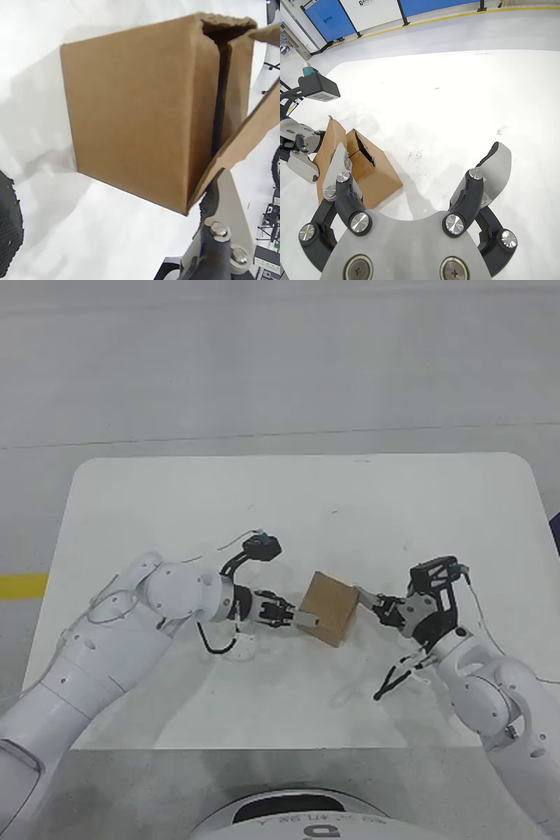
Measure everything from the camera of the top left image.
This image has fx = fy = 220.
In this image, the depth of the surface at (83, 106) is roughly 124 millimeters.
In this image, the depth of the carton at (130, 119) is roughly 107 millimeters.
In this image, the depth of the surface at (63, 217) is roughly 140 millimeters.
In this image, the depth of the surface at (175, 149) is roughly 99 millimeters.
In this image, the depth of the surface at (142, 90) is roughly 100 millimeters.
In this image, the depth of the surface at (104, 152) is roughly 124 millimeters.
